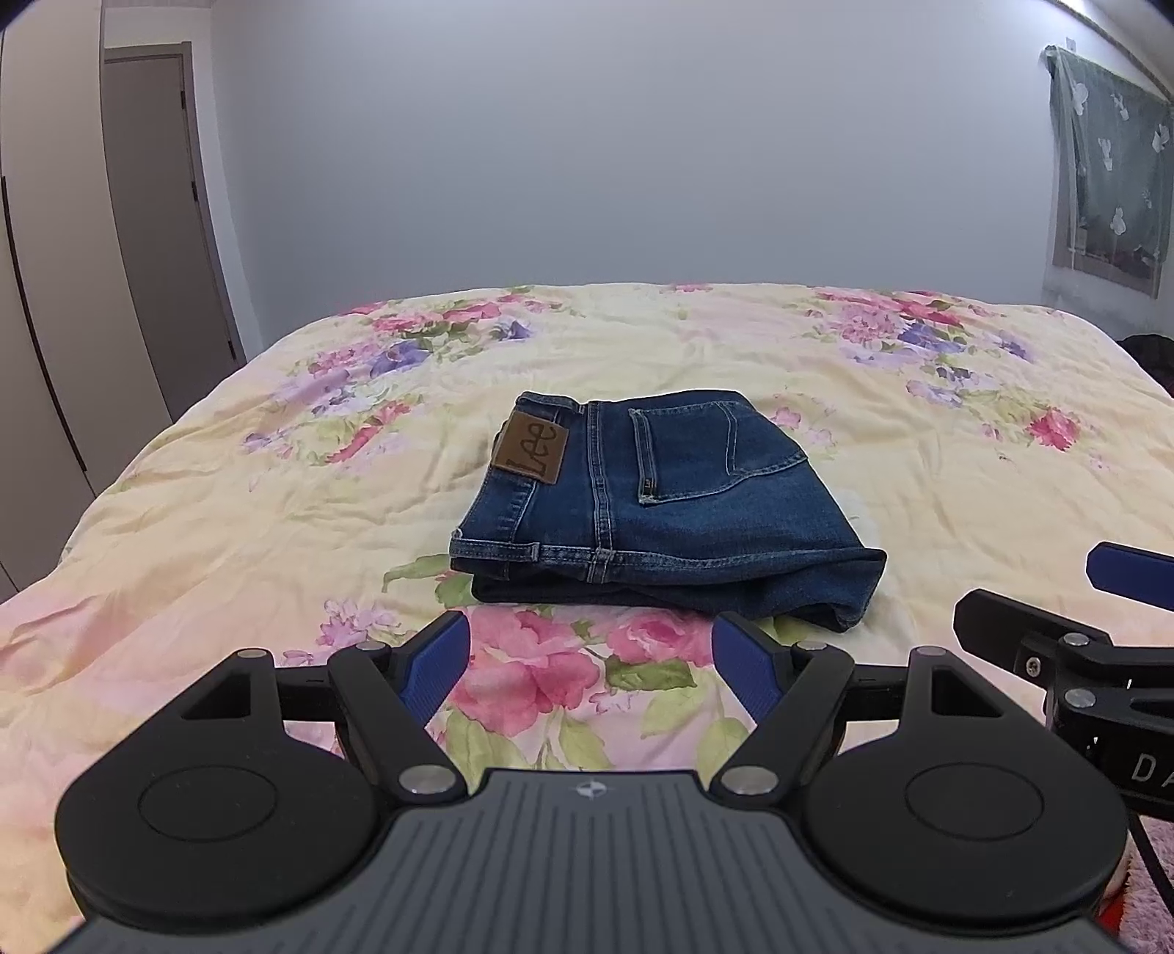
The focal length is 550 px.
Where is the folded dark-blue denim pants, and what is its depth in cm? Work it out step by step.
Pixel: (654, 507)
Edges: (481, 486), (845, 516)
Apparent size = √((845 - 481)² + (516 - 486)²) = 365 px
Real size ≈ 26.3 cm
Distance = focal length × real size / apparent size = 550 × 26.3 / 365 = 39.6 cm
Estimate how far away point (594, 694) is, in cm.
28.5
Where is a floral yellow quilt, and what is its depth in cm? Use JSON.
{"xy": [918, 456], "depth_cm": 46.0}
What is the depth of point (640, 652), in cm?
30.7
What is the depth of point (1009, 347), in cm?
68.4
